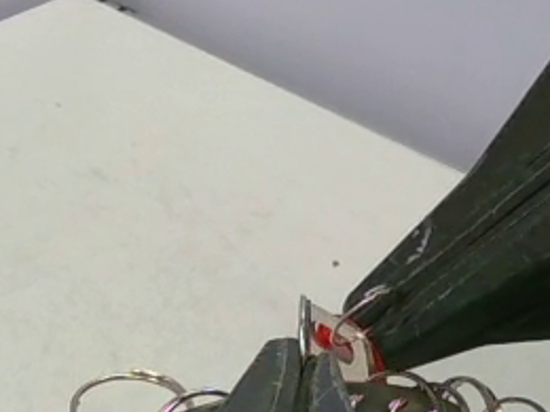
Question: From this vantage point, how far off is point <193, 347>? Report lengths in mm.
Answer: ~583 millimetres.

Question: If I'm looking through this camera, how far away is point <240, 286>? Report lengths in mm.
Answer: ~637 millimetres.

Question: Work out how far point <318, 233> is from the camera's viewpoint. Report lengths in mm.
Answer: ~698 millimetres.

